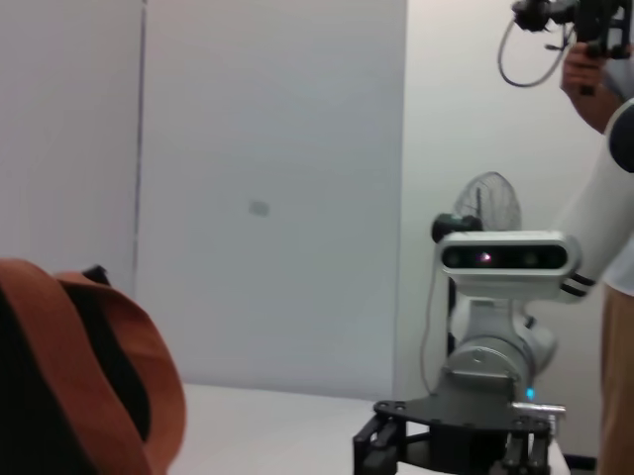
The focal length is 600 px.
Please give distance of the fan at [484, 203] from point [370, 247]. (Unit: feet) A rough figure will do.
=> About 6 feet.
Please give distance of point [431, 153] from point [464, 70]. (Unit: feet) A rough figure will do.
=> About 1 foot.
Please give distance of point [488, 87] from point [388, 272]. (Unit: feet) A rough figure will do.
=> About 5 feet.
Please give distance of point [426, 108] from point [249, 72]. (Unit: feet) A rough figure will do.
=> About 5 feet.
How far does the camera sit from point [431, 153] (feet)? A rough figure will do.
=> About 8 feet.
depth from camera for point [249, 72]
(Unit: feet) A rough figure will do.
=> About 3 feet.
